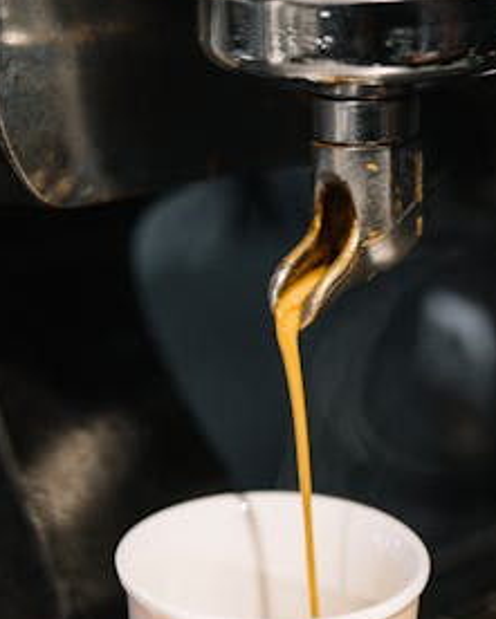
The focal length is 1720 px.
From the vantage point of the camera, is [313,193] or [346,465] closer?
[313,193]

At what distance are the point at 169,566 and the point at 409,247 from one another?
0.13 m

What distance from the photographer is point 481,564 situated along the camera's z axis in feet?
2.41

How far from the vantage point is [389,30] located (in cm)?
44

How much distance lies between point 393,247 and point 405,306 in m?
0.28

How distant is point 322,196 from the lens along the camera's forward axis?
1.62ft

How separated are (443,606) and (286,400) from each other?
112 millimetres

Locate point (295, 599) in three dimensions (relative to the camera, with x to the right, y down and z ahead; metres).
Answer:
(0.02, 0.10, 0.56)

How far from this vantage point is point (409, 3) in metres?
0.44

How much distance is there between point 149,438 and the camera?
0.65 meters

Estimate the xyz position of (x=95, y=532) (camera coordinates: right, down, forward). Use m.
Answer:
(-0.06, 0.08, 0.63)

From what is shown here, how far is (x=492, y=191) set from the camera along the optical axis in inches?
30.4

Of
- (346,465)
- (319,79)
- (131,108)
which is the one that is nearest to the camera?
(319,79)

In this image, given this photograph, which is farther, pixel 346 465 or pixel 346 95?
pixel 346 465

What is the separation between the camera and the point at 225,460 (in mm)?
690

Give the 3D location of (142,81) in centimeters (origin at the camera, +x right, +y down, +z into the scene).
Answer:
(-3, -7, 54)

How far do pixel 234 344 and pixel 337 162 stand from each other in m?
0.30

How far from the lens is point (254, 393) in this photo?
0.75m

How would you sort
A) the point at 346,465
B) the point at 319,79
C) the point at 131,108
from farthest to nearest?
the point at 346,465
the point at 131,108
the point at 319,79

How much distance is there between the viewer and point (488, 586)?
716mm

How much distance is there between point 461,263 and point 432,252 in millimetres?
27

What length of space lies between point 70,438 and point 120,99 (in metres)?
0.15

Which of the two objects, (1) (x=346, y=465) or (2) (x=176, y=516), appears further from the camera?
(1) (x=346, y=465)
